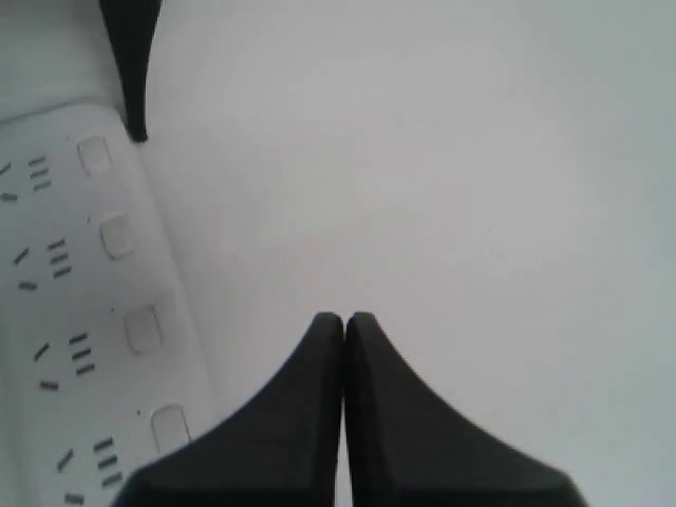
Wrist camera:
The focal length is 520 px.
> Would an arrow drawn from the gripper pointing away from the switch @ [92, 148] aim to the right or left?
1) left
2) right
2)
> Should a stitched panorama frame go on the left or right edge to reveal more space on the side of the gripper opposite the power strip?
1) left
2) right
2)
> If the camera turned away from the power strip by mistake, from which edge of the view would the power strip leave, left or right?
1) right
2) left
2)
> If only the left half of the picture were kept, would the switch be cropped out?
1) yes
2) no
2)
